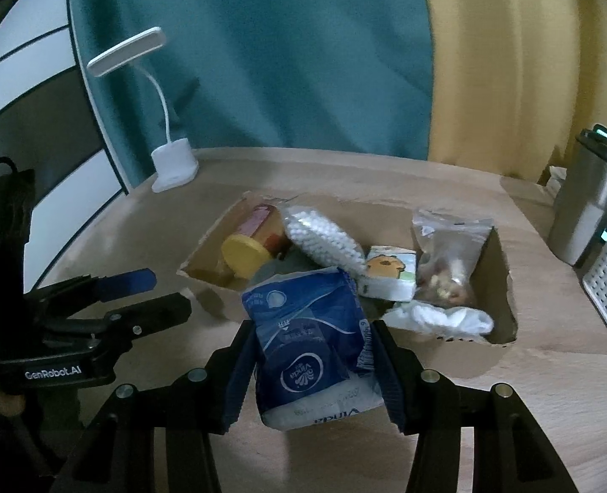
Q1. I want to know how far the blue tissue pack located at (313, 340) is from the camera.
A1. ~10.6 cm

Q2. Which sits closer to the camera, the point at (285, 134) or the yellow lid located at (245, 255), in this frame?
A2. the yellow lid located at (245, 255)

Q3. What is the Euclidean distance between the white cloth located at (439, 319) and the small cartoon tissue packet located at (391, 272)?
A3. ~5.5 cm

Q4. The shallow cardboard box located at (501, 276) is it farther from camera than the white desk lamp located at (173, 167)? Return a boolean.
A4. false

